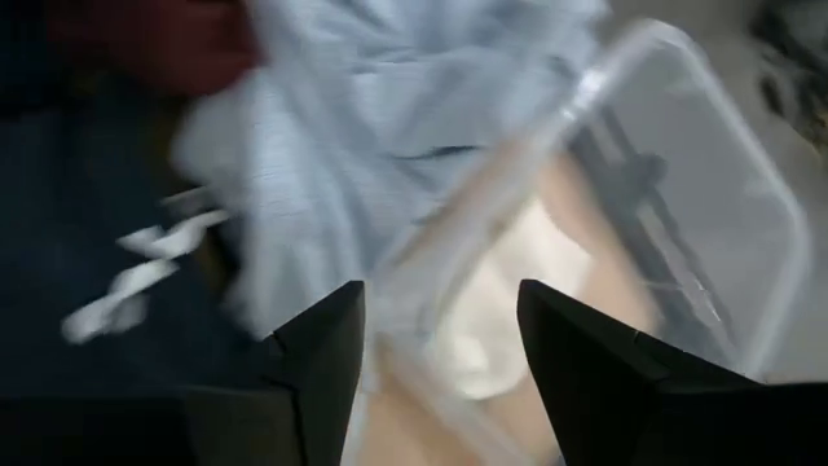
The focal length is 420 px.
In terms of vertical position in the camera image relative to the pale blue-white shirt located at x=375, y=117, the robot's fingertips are further down.
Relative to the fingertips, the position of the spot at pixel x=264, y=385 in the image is lower.
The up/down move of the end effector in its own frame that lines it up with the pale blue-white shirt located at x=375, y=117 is 3.2 centimetres up.
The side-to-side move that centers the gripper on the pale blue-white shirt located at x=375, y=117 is 3.2 centimetres left.
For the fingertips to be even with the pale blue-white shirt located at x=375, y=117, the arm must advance 15.6 centimetres.
